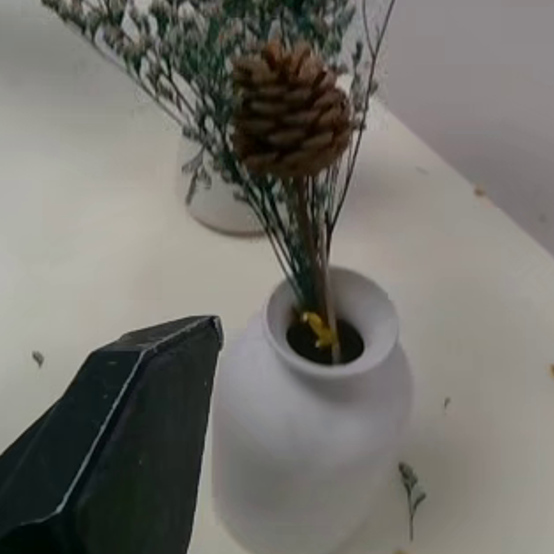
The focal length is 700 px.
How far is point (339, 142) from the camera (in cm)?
19.3
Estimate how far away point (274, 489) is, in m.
0.26
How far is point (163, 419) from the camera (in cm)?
7.8
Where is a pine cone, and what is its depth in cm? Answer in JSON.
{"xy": [291, 104], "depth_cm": 18.3}
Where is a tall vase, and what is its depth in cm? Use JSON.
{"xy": [307, 434], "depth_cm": 23.1}
